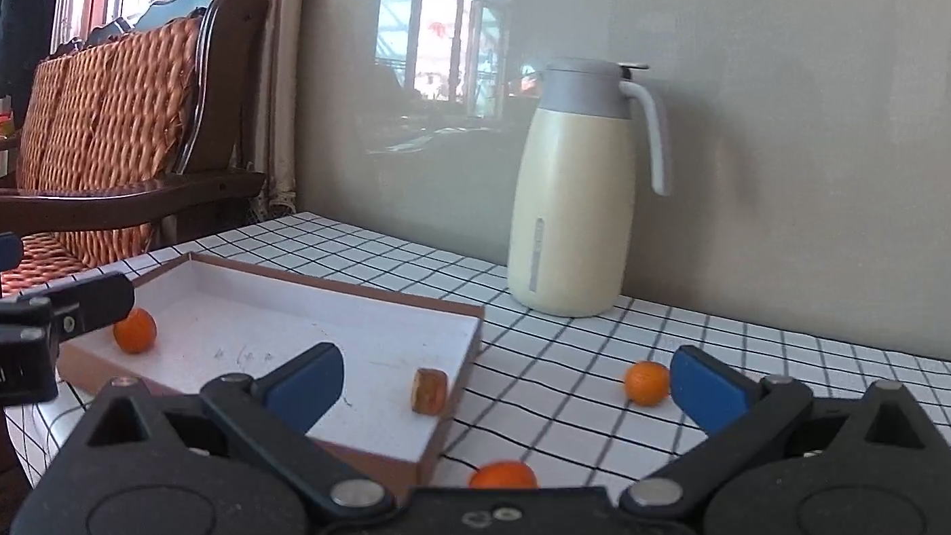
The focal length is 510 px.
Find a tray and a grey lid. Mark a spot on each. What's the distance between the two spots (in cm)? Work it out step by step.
Tray: at (368, 356), depth: about 42.0 cm
Grey lid: at (585, 90), depth: about 49.6 cm
Difference in the image plane: about 32.2 cm
Depth difference = 49.6 - 42.0 = 7.6 cm
Total distance = sqrt(difference in the image plane^2 + depth difference^2) = sqrt(32.2^2 + 7.6^2) = 33.1 cm
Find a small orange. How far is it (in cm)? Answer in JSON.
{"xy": [134, 330], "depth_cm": 34.2}
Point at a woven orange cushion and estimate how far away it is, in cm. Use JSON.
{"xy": [114, 135], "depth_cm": 81.4}
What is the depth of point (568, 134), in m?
0.507
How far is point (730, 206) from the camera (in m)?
0.574
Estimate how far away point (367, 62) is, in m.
0.773
